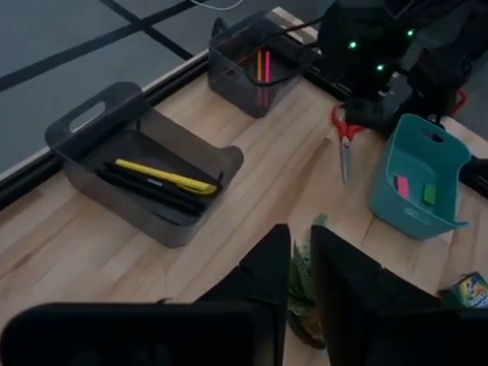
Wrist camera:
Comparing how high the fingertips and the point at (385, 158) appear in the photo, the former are lower.
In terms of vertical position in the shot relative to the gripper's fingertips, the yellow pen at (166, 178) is further up.
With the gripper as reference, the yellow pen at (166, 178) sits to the left.
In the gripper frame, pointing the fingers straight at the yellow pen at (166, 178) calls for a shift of 15.6 centimetres left and 8.6 centimetres down.
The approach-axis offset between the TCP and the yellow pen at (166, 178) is 32.3 centimetres.
